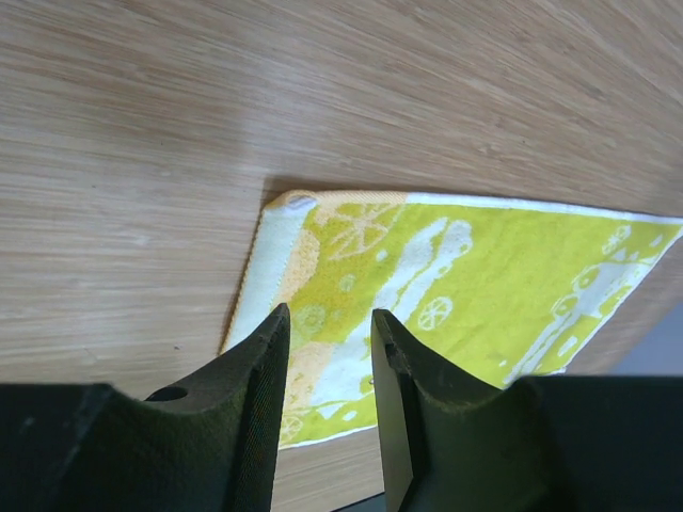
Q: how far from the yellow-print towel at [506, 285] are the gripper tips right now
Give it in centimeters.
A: The Euclidean distance from the gripper fingertips to the yellow-print towel at [506, 285] is 24.1cm.
